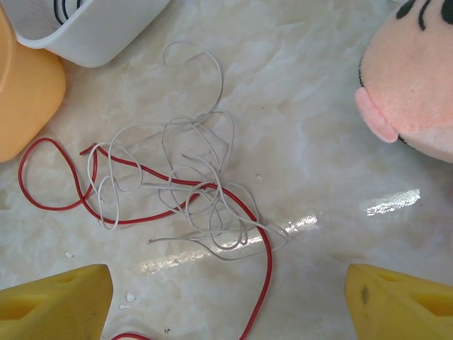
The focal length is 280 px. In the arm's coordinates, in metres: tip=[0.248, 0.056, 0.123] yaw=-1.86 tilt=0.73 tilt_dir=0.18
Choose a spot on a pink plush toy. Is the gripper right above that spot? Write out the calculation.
Pink plush toy: pixel (405, 95)
Where the gripper would land: (287, 249)
Offset right in the picture ≈ 0.067 m
Offset up in the picture ≈ 0.073 m
Picture right, in the arm's axes = (cos(yaw), sin(yaw)) = (cos(-1.86), sin(-1.86)) = (-0.285, -0.958)
Picture up, in the arm's axes = (-sin(yaw), cos(yaw)) = (0.958, -0.285)
Move = offset right * picture right + offset up * picture up = 0.067 * (-0.285, -0.958) + 0.073 * (0.958, -0.285) = (0.051, -0.085) m
Goal = tip + move = (0.248, 0.056) + (0.051, -0.085) = (0.299, -0.029) m
Length of the move = sqrt(0.051^2 + (-0.085)^2) = 0.099 m
Lined up (within 0.02 m)? 0.099 >= 0.02, so no
